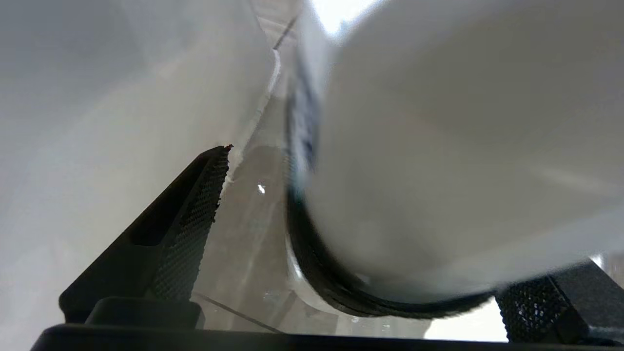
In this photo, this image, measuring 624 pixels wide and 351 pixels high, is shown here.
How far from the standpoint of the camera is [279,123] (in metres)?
0.278

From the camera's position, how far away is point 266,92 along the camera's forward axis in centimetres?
28.6

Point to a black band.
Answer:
(331, 278)

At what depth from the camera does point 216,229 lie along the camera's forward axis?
0.764 feet
